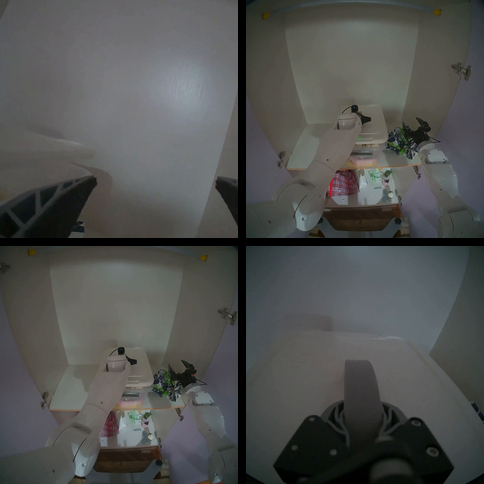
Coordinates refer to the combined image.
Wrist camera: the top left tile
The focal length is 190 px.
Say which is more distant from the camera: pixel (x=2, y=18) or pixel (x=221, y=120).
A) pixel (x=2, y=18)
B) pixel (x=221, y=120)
A)
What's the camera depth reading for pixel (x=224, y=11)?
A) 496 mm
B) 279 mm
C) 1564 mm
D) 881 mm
A)
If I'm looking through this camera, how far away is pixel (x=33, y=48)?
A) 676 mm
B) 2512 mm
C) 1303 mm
A)
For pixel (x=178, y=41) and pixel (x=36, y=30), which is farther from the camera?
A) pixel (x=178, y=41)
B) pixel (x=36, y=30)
B)
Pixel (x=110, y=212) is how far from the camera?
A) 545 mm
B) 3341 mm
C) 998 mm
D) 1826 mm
A)
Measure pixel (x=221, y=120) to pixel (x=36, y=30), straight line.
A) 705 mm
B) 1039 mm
A)
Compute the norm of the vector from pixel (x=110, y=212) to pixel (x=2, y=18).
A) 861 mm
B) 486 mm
A)
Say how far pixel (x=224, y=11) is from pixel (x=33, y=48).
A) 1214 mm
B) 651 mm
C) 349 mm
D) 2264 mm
B)
